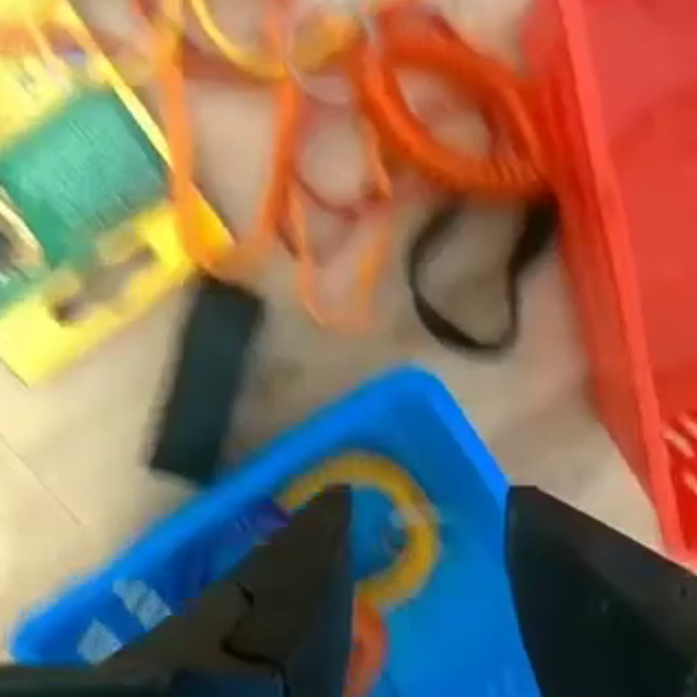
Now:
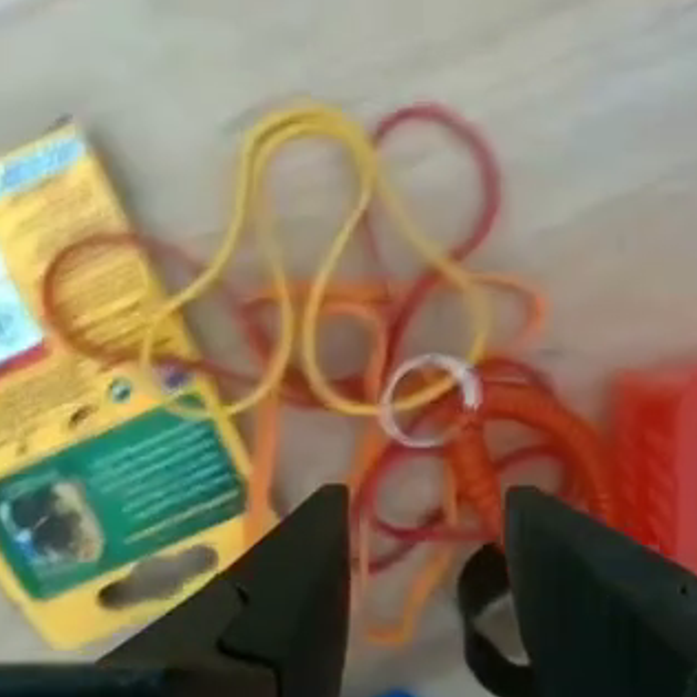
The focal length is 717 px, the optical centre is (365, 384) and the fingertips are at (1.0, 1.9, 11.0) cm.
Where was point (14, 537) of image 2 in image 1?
out of view
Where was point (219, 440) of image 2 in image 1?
[130, 119]
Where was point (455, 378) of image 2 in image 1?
[358, 25]
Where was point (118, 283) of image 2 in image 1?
out of view
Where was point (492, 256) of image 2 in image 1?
out of view
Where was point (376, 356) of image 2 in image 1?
[270, 6]
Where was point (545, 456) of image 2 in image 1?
[466, 109]
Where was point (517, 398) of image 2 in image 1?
[424, 45]
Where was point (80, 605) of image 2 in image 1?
[33, 320]
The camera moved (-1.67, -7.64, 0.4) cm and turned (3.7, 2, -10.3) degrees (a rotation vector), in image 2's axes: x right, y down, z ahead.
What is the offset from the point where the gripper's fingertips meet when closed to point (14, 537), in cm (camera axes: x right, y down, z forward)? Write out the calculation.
In image 1: out of view, so can't triangulate
Depth by eye ~ 17.5 cm
Right of the camera = (x - centre x) * depth / focal length = (14 - 365) * 17.5 / 717 = -8.6 cm
Down from the camera = (y - centre y) * depth / focal length = (537 - 384) * 17.5 / 717 = 3.7 cm
Offset = (right, down, depth) - fingertips = (-8.6, 3.7, 17.5) - (1.0, 1.9, 11.0) = (-9.6, 1.8, 6.5) cm
Between the fingers? no
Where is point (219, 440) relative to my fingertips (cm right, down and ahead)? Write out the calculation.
In image 1: (130, 119)
Lens distortion: small
Corrected for the turn = (130, 119) rotated by (-3.7, -2, 10.3) degrees = (155, 129)
Disparity in y = 129 - 440 = -311 px
Pixels from centre = 129 - 384 = -255 px
Depth = (focal length * move down - pixels from centre * move ahead) / disparity = (717 * (-7.64) - (-255) * 0.4) / (-311) = (-5477.88 - (-102)) / (-311) = -5375.88 / (-311) = 17.3 cm
Right of the camera = (x - centre x) * depth / focal length = (219 - 365) * 17.3 / 717 = -3.5 cm
Down from the camera = (y - centre y) * depth / focal length = (440 - 384) * 17.3 / 717 = 1.4 cm
Offset = (right, down, depth) - fingertips = (-3.5, 1.4, 17.3) - (1.0, 1.9, 11.0) = (-4.5, -0.5, 6.3) cm
Between the fingers? no
